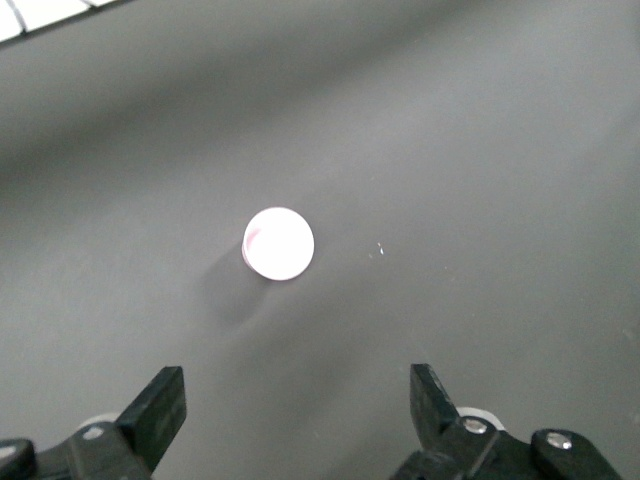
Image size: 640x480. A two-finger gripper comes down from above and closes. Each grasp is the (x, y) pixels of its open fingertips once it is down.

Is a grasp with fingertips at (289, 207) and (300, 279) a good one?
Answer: Yes

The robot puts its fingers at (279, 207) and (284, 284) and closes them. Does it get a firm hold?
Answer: Yes

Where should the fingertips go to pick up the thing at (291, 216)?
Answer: [[259, 209], [288, 283]]

